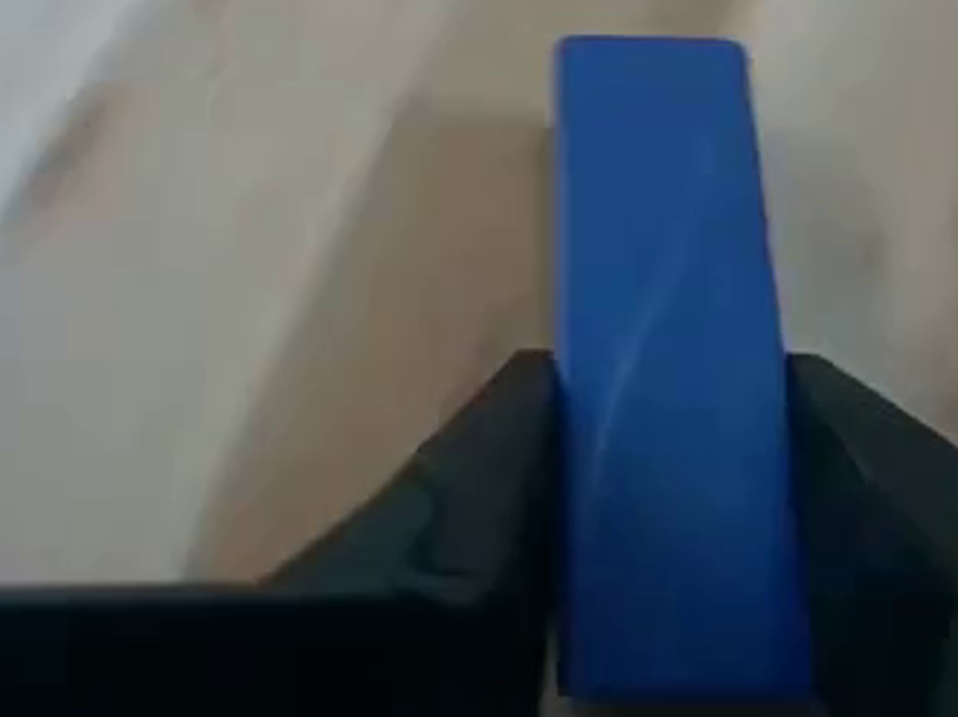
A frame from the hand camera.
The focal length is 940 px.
the smooth purple-blue block real-world length (centimeters):
7.1
the smooth purple-blue block distance from lens (centimeters):
9.6
the smooth purple-blue block measured width (centimeters):
2.3
